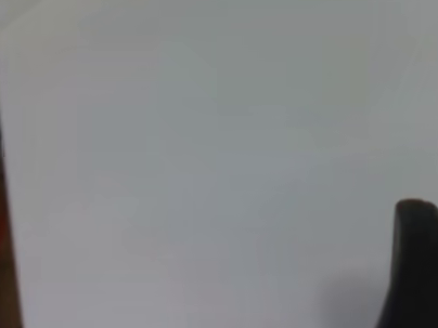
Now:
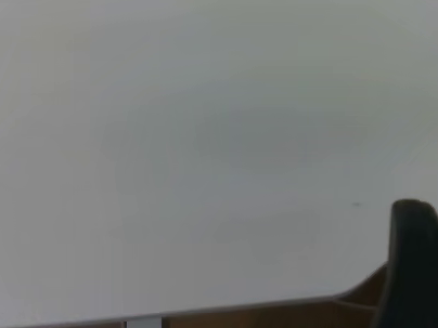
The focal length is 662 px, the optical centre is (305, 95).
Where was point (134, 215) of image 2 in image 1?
[307, 319]
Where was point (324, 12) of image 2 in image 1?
[419, 104]
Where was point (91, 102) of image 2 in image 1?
[248, 228]
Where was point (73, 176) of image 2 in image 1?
[252, 294]
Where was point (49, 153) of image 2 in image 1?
[228, 278]
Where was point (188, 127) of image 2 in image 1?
[329, 235]
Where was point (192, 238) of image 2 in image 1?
out of view
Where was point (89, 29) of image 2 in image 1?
[229, 163]
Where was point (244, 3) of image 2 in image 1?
[348, 111]
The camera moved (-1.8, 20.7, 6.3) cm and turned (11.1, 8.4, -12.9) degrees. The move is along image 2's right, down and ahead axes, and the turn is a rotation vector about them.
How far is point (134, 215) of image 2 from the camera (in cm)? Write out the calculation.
Match in image 1: (307, 319)
Lens distortion: small
Corrected for the turn = (307, 319) rotated by (-11.1, -8.4, 12.9) degrees = (134, 461)
Disparity in y = 461 - 215 = 246 px
Pixels from centre = 461 - 95 = 366 px
Depth = (focal length · move down - pixels from centre · move ahead) / disparity = (662 · 20.7 - 366 · 6.3) / 246 = (13703.4 - 2305.8) / 246 = 11397.6 / 246 = 46.3 cm
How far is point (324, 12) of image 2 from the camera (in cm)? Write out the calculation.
Match in image 1: (419, 104)
Lens distortion: small
Corrected for the turn = (419, 104) rotated by (-11.1, -8.4, 12.9) degrees = (303, 247)
Disparity in y = 247 - 12 = 235 px
Pixels from centre = 247 - 95 = 152 px
Depth = (focal length · move down - pixels from centre · move ahead) / disparity = (662 · 20.7 - 152 · 6.3) / 235 = (13703.4 - 957.6) / 235 = 12745.8 / 235 = 54.2 cm
